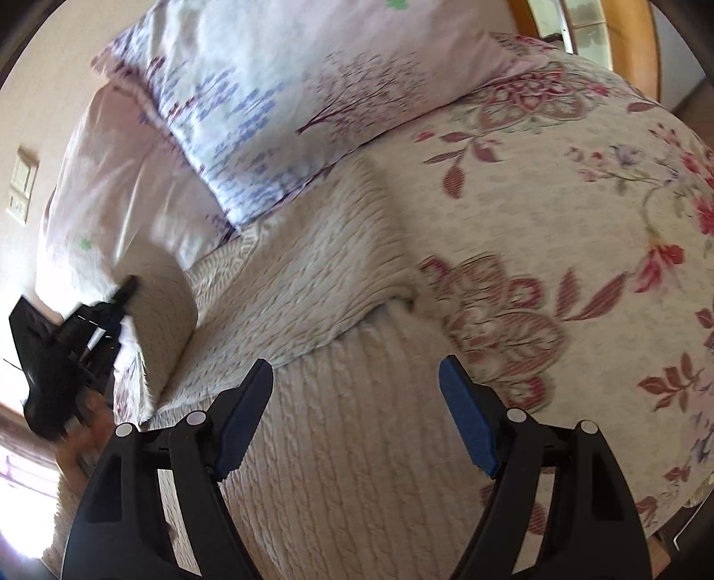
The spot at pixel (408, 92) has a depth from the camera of 215 mm.
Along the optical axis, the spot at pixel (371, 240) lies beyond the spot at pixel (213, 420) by 118 mm.
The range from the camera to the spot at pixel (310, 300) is 215 mm.
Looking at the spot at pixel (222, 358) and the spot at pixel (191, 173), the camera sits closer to the spot at pixel (222, 358).
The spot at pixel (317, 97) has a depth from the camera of 219 mm.
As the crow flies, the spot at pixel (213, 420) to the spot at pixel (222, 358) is 216 mm.
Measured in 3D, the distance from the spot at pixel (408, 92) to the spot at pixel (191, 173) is 288 mm.
